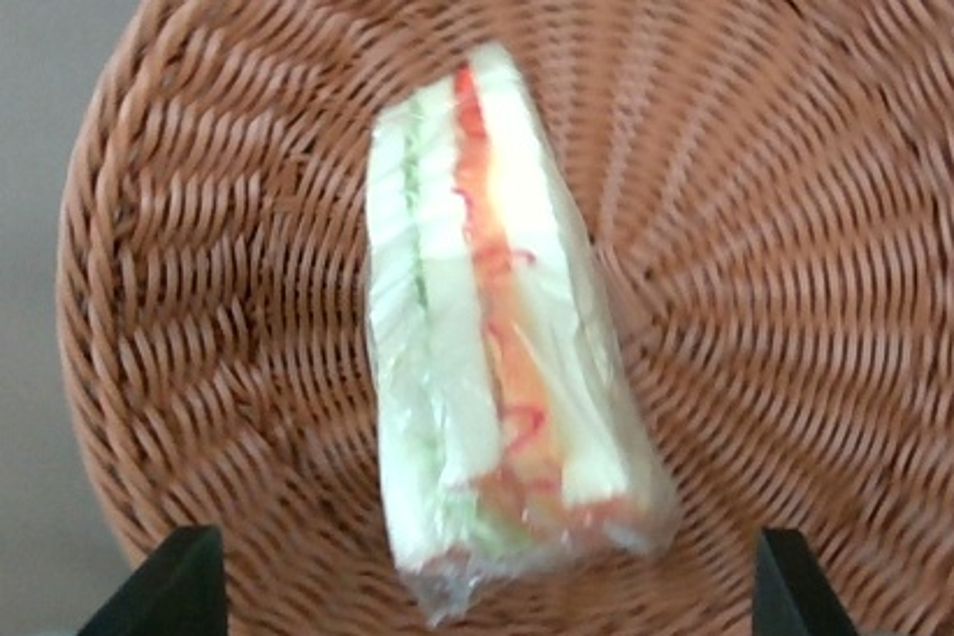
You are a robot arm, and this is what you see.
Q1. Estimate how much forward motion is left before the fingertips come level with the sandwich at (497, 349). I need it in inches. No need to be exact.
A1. Along the tool axis, the sandwich at (497, 349) sits beyond the tool tip by 1 inch.

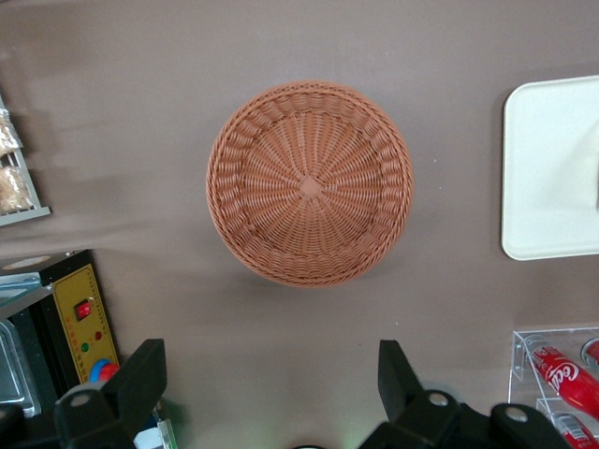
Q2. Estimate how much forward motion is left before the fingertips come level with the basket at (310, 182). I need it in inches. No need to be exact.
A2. Along the tool axis, the basket at (310, 182) sits beyond the tool tip by 16 inches.

